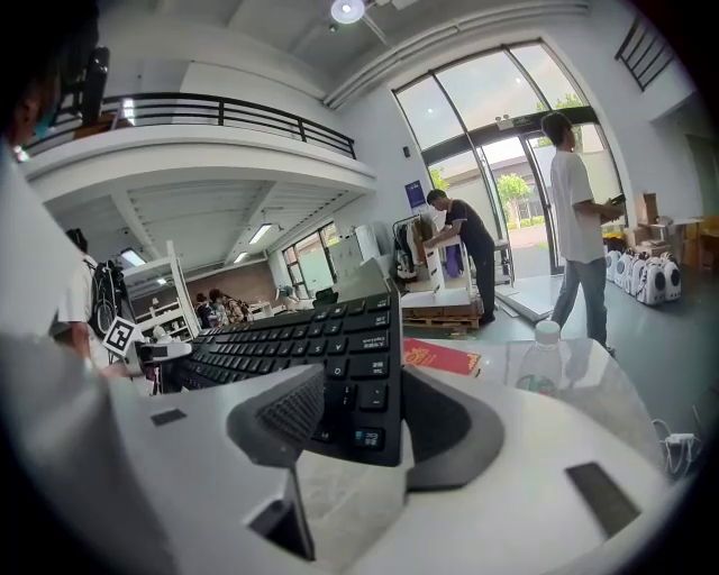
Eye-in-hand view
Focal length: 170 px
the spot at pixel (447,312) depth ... 6.4 ft.
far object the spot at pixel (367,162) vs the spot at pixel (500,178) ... The spot at pixel (367,162).
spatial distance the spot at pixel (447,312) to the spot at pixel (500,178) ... 8.4 ft.
